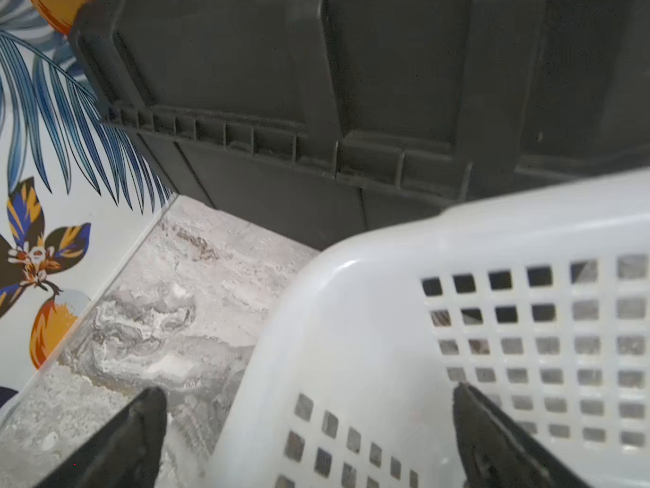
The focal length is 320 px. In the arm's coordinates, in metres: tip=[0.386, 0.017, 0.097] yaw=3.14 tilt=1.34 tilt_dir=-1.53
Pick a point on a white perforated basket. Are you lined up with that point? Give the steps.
White perforated basket: pixel (587, 297)
Where the gripper would land if it went straight down: (326, 435)
Error right in the picture ≈ 0.084 m
Error up in the picture ≈ 0.018 m
Picture right, in the arm's axes = (cos(yaw), sin(yaw)) = (cos(3.14), sin(3.14)) = (-1.000, 0.002)
Picture up, in the arm's axes = (-sin(yaw), cos(yaw)) = (-0.002, -1.000)
Move = error right × picture right + error up × picture up = 0.084 × (-1.000, 0.002) + 0.018 × (-0.002, -1.000) = (-0.084, -0.018) m
Goal = tip + move = (0.386, 0.017) + (-0.084, -0.018) = (0.302, -0.001) m
Length of the move = √((-0.084)² + (-0.018)²) = 0.086 m
Lined up (within 0.02 m)? 0.086 ≥ 0.02, so no
